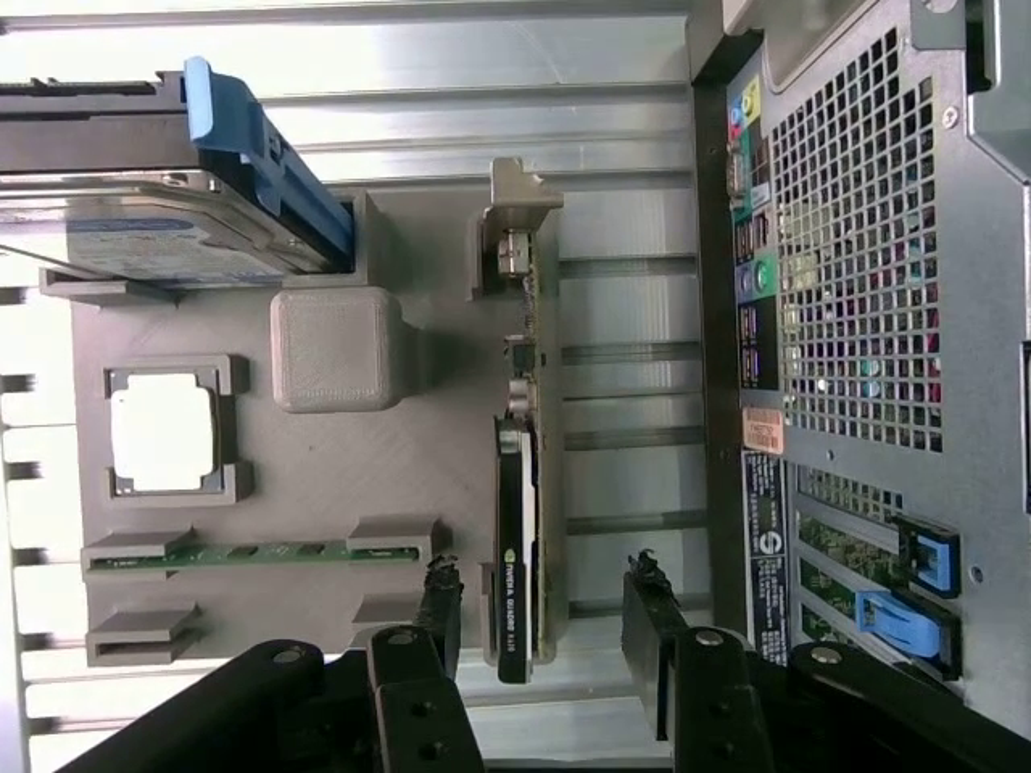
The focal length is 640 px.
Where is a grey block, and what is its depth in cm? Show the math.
Location: (335, 345)
Endpoints: (271, 350), (393, 350)
Size in pixels = 393 - 271 = 122 px
True size ≈ 2.8 cm
Distance = focal length × true size / size in pixels = 640 × 2.8 / 122 = 14.7 cm
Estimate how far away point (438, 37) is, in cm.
28.8
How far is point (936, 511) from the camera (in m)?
0.157
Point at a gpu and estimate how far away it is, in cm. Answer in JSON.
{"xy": [519, 540], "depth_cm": 21.4}
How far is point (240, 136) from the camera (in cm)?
13.4
